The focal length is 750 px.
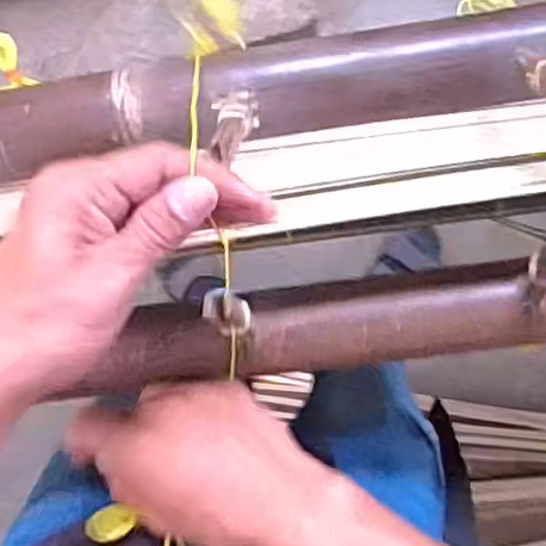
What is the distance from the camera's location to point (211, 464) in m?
0.373

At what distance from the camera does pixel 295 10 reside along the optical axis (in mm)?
984

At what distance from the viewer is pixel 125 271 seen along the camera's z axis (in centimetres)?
28.8

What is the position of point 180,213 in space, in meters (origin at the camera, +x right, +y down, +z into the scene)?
(-0.036, -0.024, 0.293)

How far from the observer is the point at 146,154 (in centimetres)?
28.9

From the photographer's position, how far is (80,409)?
0.396 m

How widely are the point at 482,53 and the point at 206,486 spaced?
0.844 feet

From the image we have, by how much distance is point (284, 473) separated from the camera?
37.0 centimetres

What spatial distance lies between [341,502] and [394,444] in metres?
0.311

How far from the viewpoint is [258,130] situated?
40.3 cm

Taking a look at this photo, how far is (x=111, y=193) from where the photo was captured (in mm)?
286

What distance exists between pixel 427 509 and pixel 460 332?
0.160 meters

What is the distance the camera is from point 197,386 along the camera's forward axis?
15.72 inches

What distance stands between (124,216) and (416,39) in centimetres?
19.6

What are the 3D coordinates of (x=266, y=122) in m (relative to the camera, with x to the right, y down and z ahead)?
(-0.003, -0.082, 0.399)

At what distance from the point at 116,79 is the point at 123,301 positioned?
6.42 inches

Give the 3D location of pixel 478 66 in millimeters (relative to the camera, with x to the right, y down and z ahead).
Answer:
(108, -109, 382)
